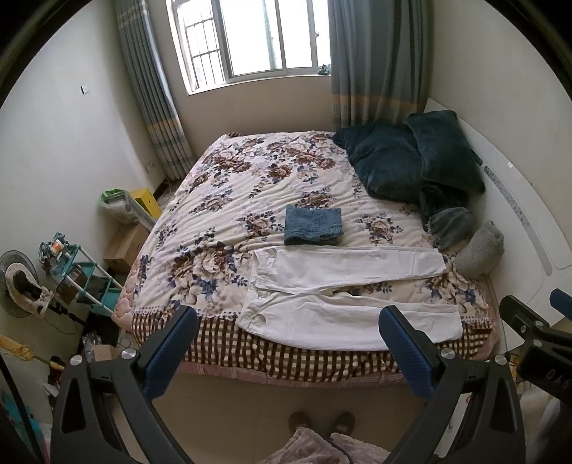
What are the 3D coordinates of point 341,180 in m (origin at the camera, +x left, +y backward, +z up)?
(-0.304, -1.184, 0.346)

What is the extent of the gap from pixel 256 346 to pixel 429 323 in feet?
2.011

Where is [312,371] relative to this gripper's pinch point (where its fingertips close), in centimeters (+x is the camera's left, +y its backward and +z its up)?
(-7.5, -45.6, -36.5)

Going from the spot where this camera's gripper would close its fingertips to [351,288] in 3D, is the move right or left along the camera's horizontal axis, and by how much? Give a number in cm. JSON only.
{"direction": "right", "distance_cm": 23.0}

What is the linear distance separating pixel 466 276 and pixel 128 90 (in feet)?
9.482

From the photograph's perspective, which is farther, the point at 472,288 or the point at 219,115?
the point at 219,115

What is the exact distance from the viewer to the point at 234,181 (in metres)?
1.264

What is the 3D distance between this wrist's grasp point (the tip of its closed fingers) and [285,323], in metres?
0.615

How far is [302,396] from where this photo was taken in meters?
0.872

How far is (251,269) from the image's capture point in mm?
854

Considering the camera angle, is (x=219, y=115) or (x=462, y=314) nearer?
(x=462, y=314)

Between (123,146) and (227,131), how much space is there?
1.057 metres

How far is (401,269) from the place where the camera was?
784mm

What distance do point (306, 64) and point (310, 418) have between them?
248.5cm

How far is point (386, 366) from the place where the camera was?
0.560 meters

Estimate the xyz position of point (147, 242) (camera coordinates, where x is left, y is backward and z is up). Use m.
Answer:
(0.774, -1.036, -0.006)

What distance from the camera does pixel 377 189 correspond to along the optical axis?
3.347 ft

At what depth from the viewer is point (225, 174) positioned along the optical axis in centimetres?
133.5

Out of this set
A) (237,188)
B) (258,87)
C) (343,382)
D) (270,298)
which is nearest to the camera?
(343,382)

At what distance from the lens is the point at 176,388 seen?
90.8 centimetres

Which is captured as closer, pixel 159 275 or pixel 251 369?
pixel 251 369

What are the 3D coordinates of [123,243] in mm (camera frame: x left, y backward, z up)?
(1315, -1395, -12)

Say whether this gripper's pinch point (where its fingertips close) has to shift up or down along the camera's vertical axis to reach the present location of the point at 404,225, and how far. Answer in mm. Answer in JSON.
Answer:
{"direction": "up", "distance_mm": 111}

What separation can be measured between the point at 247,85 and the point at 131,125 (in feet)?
3.940

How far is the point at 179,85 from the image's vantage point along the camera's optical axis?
148.1cm

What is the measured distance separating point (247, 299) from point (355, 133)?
4.146 feet

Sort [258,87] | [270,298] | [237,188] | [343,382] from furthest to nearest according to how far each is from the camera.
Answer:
[258,87], [237,188], [270,298], [343,382]
